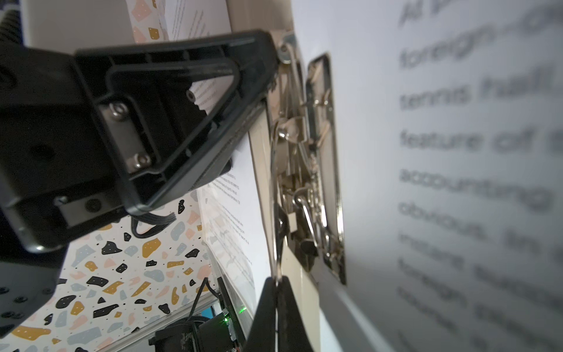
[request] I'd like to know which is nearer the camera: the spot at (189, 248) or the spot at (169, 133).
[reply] the spot at (169, 133)
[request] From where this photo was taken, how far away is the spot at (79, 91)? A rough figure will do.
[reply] 78 mm
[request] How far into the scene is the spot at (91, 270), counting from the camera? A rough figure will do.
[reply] 528 mm
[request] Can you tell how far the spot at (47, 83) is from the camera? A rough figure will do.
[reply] 72 mm
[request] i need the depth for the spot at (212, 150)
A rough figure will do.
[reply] 85 mm
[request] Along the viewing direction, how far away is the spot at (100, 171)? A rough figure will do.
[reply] 84 mm
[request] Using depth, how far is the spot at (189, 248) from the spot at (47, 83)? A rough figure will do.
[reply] 665 mm
